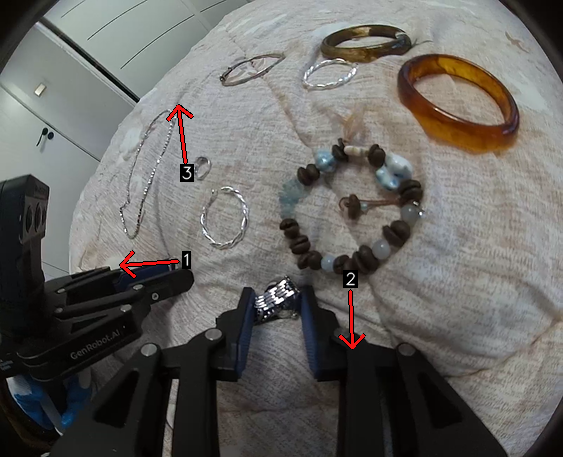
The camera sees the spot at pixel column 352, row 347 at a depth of 7 centimetres.
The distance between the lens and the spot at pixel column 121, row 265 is 16 centimetres.
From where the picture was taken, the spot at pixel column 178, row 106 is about 20 centimetres away.
